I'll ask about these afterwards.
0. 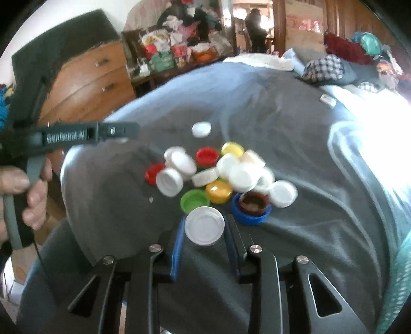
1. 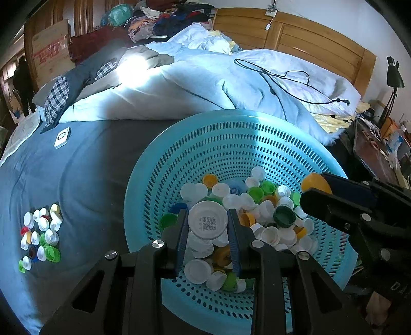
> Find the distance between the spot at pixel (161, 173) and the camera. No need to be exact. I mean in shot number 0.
180 mm
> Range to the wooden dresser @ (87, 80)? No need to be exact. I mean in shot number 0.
622 mm
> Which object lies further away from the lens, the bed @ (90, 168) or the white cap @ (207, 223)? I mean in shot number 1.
the bed
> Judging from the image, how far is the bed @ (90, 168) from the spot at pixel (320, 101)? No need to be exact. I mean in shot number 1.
758 mm
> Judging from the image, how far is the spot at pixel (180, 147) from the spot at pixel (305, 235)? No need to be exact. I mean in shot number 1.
267 mm
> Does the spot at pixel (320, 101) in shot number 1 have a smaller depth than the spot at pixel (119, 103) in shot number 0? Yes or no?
yes
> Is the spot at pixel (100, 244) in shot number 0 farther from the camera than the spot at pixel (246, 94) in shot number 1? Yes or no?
no
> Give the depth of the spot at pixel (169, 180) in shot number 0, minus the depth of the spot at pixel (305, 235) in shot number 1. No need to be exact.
-45 mm
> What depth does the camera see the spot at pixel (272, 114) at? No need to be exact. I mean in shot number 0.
309 mm
